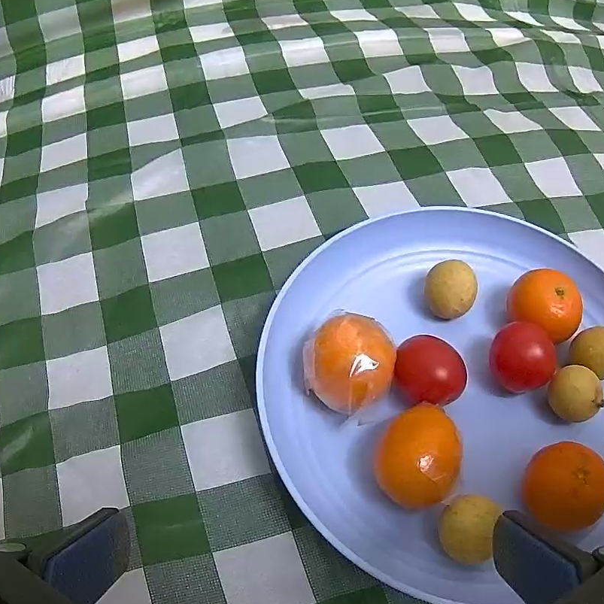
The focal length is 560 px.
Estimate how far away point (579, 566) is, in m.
0.091
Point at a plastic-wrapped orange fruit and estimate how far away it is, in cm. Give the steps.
Pixel: (420, 449)
Endpoints: (398, 504), (441, 409)
Span in the image = √((441 - 398)² + (504 - 409)²) = 104 px
Actual span ≈ 4.0 cm
Depth = focal length · actual span / span in the image = 560 · 4.0 / 104 = 21.5 cm
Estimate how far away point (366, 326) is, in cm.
22.3
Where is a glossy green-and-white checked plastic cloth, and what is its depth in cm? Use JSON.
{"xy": [56, 126], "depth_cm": 32.7}
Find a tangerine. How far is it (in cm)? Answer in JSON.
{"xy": [566, 483], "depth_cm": 19.8}
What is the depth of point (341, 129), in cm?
32.7
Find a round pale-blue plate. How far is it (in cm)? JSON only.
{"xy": [369, 269], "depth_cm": 26.5}
